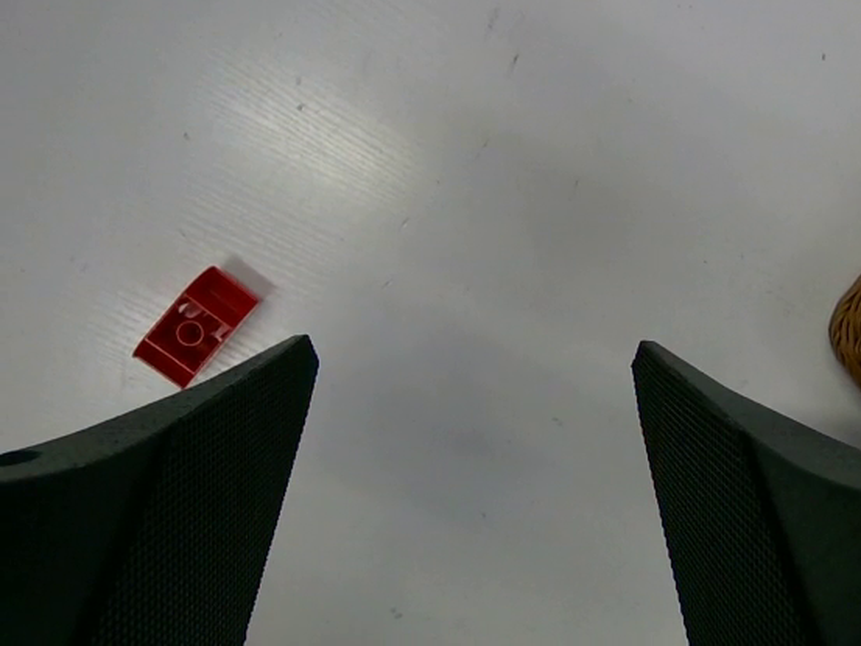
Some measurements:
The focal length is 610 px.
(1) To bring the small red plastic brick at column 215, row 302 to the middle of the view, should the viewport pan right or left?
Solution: left
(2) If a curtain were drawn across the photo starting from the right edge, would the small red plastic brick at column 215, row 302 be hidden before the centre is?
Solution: no
